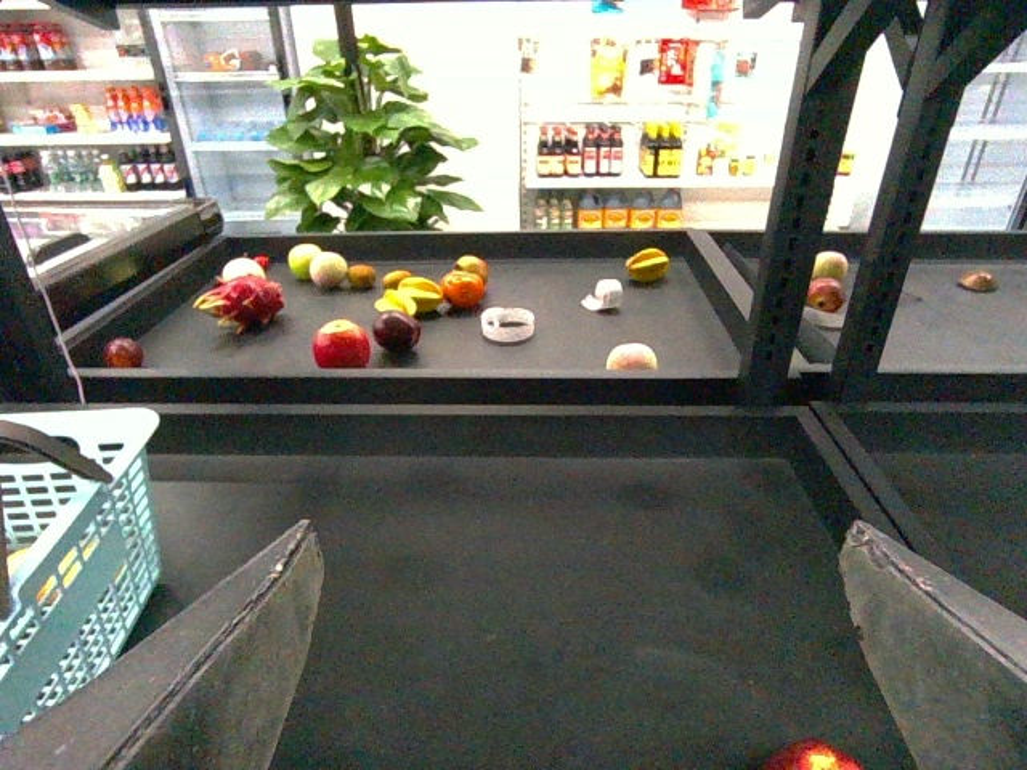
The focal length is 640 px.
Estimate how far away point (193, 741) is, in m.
0.066
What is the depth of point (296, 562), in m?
0.090
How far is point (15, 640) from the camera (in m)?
0.429
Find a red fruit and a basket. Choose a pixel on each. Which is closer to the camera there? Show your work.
Red fruit: pixel (247, 300), depth ≈ 126.5 cm
Basket: pixel (87, 573), depth ≈ 52.1 cm
Comparison: 52.1 < 126.5
Closer: basket
